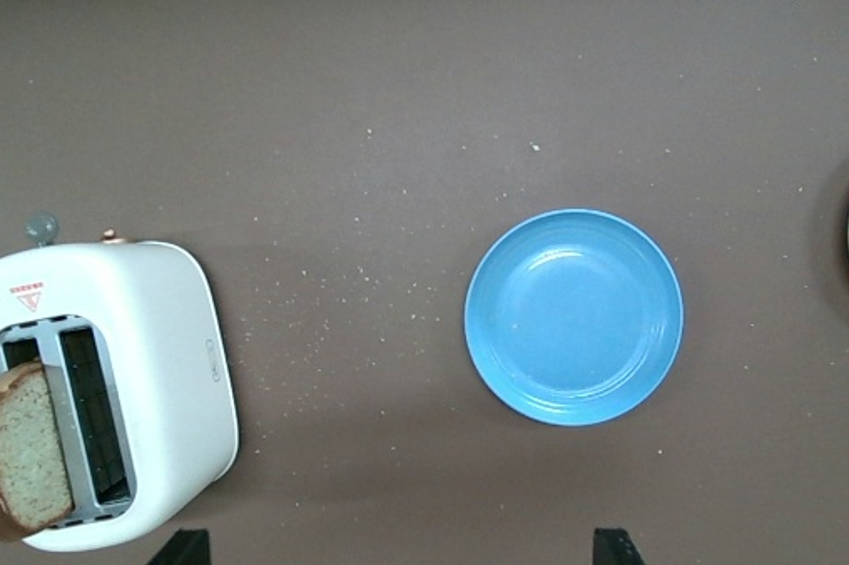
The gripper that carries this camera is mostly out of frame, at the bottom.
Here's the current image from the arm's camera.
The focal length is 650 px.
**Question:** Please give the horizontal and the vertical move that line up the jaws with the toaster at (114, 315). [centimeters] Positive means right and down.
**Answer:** (-22.3, -2.5)

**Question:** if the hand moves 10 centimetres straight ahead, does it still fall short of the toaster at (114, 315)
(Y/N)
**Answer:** Y

